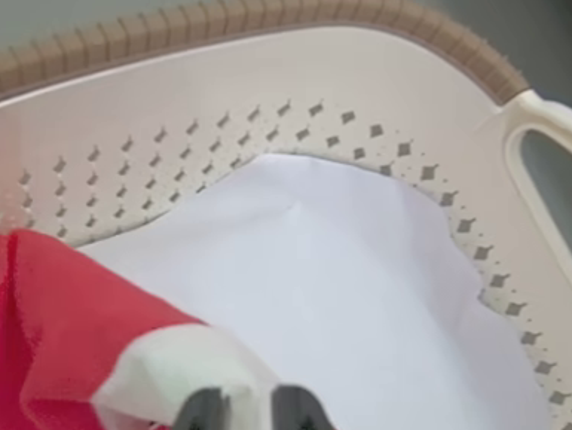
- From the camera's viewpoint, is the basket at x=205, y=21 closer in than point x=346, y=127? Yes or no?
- yes
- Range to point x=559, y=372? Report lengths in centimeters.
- roughly 27.0 cm
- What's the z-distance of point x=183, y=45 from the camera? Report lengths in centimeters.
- roughly 23.9 cm
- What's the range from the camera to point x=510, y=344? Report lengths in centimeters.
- roughly 28.7 cm
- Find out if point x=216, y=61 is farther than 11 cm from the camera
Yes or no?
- yes
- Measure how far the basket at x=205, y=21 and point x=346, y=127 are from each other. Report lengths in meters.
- roughly 0.085 m
